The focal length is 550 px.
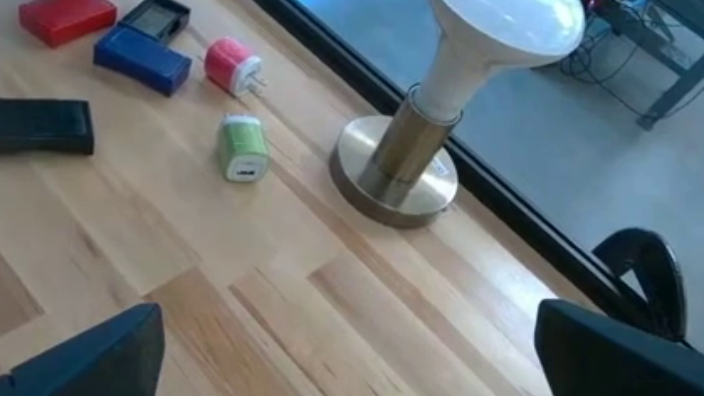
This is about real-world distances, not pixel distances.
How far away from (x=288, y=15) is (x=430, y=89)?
0.727 feet

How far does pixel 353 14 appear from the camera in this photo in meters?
2.485

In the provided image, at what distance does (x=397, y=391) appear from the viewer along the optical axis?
311 mm

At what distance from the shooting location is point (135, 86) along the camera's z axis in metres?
0.392

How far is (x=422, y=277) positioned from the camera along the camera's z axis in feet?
1.240

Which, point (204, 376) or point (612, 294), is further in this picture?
point (612, 294)

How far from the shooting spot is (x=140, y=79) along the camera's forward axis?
39.3 centimetres

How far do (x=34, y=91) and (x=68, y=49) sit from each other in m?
0.054

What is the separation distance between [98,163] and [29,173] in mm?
40

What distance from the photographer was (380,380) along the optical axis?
1.022 ft

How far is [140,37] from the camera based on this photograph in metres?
0.403

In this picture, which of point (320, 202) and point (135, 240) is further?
point (320, 202)

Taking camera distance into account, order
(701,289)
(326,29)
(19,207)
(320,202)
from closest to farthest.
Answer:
(19,207)
(320,202)
(326,29)
(701,289)

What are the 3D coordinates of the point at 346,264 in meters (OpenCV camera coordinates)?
(-0.004, 0.044, 0.359)

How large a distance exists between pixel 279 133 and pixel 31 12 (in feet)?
0.649

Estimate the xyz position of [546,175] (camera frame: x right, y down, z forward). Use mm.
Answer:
(773, -88, 2240)

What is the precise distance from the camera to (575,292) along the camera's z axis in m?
0.430

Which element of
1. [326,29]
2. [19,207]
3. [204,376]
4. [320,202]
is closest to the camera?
[204,376]

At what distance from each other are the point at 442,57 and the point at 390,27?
231.0cm

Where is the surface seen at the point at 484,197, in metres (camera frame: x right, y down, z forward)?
(0.108, 0.000, 0.457)

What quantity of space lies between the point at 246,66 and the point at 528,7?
0.676 ft

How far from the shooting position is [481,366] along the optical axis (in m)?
0.347
